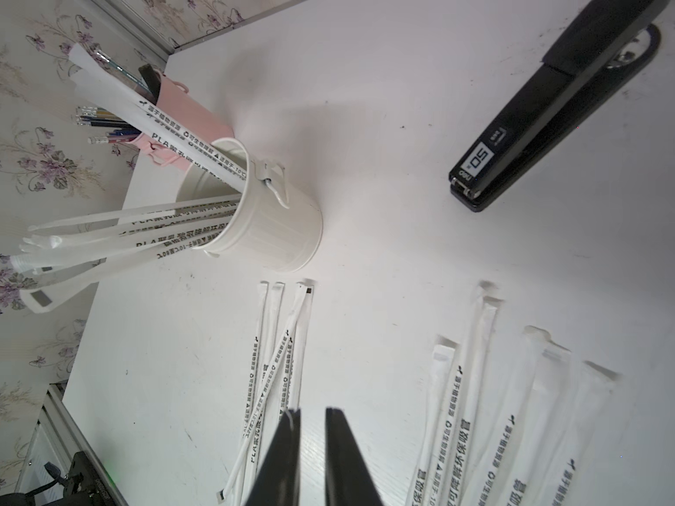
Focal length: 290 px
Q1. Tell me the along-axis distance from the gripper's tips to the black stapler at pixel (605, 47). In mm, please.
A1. 140 mm

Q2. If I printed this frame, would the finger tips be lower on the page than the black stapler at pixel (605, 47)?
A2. yes

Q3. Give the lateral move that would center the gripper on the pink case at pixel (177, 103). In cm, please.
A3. left 16.4 cm

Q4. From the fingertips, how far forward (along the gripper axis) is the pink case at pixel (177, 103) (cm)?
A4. 34.2 cm

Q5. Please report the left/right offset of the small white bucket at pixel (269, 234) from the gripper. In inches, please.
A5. left 1.3 in

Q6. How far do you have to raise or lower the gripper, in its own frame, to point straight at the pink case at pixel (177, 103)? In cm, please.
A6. up 8.6 cm

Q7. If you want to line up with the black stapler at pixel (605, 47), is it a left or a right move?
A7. right

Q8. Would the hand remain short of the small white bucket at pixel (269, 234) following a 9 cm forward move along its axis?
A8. yes

